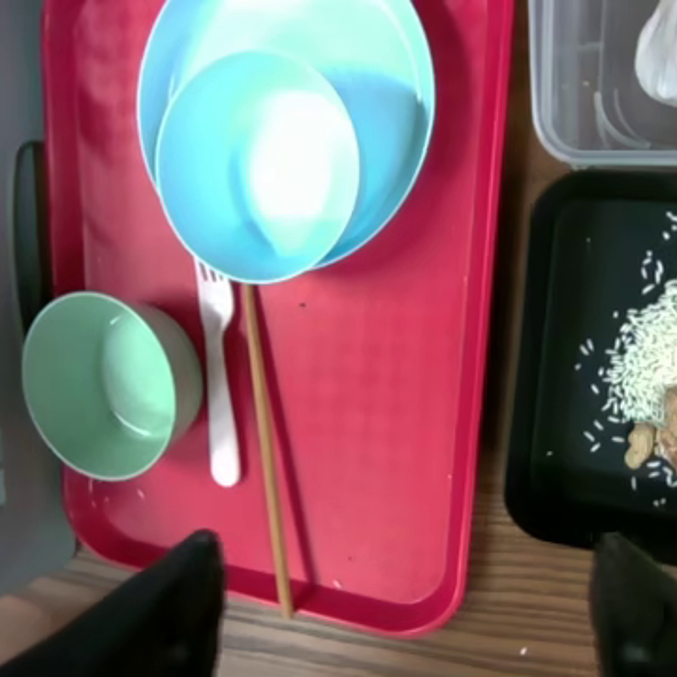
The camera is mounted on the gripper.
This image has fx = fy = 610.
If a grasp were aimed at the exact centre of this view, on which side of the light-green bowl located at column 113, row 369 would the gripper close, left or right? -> right
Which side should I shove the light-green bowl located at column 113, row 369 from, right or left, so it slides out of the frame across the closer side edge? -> right
